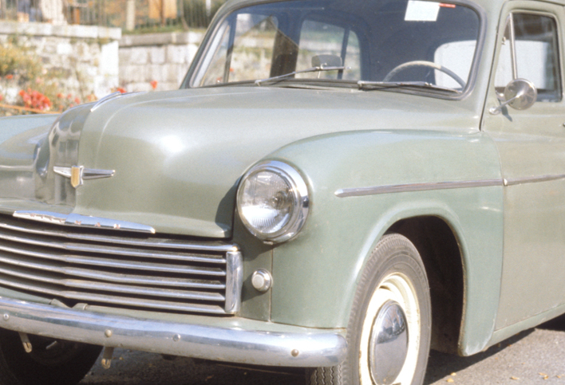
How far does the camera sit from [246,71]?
4780mm

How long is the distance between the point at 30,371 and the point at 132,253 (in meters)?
1.17

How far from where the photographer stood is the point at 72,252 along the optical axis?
329 cm

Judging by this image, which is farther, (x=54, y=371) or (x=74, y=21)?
(x=74, y=21)

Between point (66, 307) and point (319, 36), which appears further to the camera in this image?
point (319, 36)

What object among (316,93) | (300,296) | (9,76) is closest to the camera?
(300,296)

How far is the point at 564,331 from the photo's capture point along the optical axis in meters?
5.66

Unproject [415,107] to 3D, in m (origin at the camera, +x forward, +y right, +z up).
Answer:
(3.98, 0.57, 0.36)

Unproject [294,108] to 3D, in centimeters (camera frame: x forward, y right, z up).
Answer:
(374, 5, 34)

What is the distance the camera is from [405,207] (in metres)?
3.29

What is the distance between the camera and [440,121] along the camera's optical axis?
154 inches

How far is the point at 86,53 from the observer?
16209 millimetres

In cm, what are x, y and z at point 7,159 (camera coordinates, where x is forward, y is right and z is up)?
(365, -107, 13)

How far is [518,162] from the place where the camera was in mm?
4037

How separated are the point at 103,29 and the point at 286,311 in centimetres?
1416

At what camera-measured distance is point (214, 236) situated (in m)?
3.09

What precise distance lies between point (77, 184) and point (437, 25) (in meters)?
1.90

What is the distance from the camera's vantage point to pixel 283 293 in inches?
119

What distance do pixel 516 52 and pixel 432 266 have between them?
50.0 inches

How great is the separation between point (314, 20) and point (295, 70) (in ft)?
1.02

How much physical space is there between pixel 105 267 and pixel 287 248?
2.15 ft

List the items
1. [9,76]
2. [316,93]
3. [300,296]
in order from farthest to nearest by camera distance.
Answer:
[9,76]
[316,93]
[300,296]
